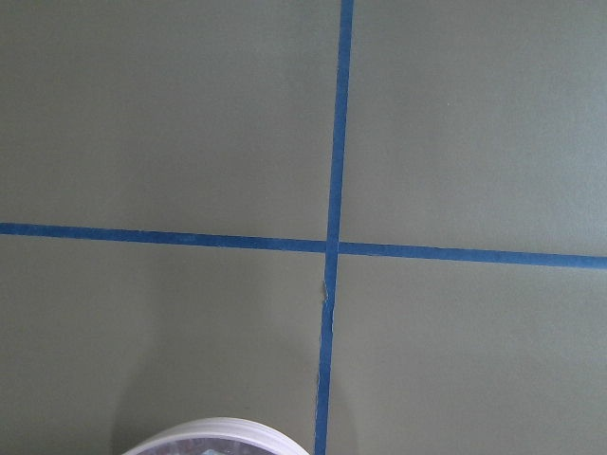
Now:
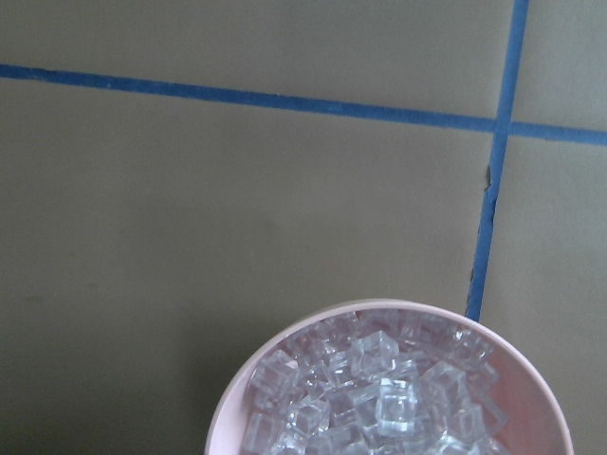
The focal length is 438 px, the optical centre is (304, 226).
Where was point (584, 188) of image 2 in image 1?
[407, 295]
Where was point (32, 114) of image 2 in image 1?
out of view
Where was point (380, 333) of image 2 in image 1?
[210, 449]
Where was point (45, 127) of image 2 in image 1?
out of view
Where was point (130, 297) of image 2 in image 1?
[17, 416]
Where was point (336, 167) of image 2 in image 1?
[193, 289]
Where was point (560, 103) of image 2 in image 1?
[378, 225]
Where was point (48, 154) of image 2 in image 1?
out of view
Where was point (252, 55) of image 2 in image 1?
[116, 198]
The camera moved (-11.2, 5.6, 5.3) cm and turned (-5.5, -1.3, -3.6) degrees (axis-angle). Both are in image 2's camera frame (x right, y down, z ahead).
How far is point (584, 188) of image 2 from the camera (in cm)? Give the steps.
In image 1: (407, 295)
Lens distortion: small
With the camera's turn undone = (407, 295) rotated by (5.5, 1.3, 3.6) degrees = (413, 259)
Parallax in x = 413 - 584 = -171 px
Pixels from centre = 413 - 304 = 109 px
Depth = (focal length * move right - pixels from centre * move ahead) / parallax = (438 * (-11.2) - 109 * 5.3) / (-171) = (-4905.6 - 577.7) / (-171) = -5483.3 / (-171) = 32.1 cm
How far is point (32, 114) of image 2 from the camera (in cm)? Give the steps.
In image 1: out of view, so can't triangulate
Depth by eye: about 33.2 cm
